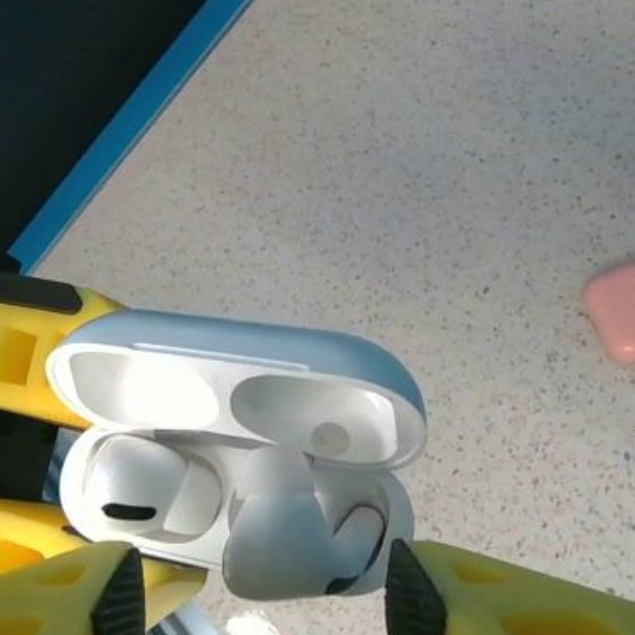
1. Looking at the photo, should the gripper move up or down to increase its distance from the charging case located at (x=211, y=389)?
down
2. In this wrist photo, which way must the charging case located at (x=211, y=389) be shifted sideways to sit at the horizontal centre?
right
